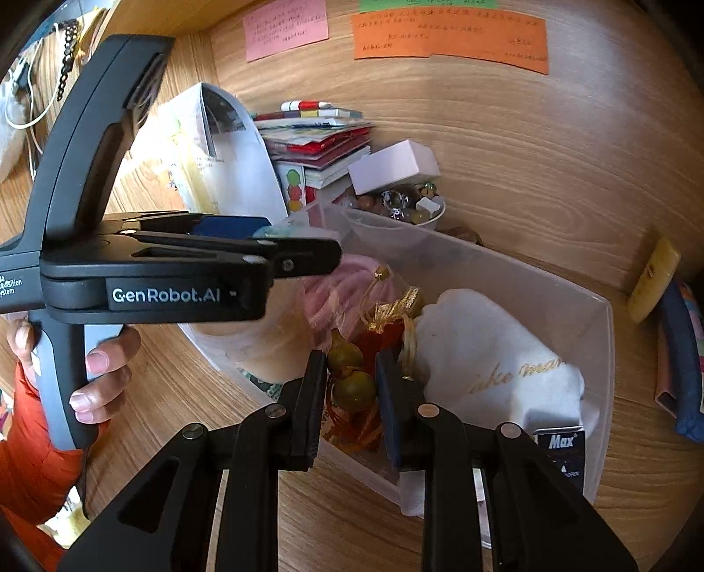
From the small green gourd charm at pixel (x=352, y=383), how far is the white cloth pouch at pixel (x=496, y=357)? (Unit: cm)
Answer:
about 5.9 cm
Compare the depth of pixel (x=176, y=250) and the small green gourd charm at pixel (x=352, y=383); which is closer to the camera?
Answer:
pixel (x=176, y=250)
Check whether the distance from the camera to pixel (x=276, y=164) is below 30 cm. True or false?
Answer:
true
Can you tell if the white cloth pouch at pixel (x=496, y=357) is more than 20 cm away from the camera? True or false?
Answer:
false
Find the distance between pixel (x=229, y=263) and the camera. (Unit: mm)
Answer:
about 74 mm
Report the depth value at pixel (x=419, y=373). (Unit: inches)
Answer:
about 4.4 in
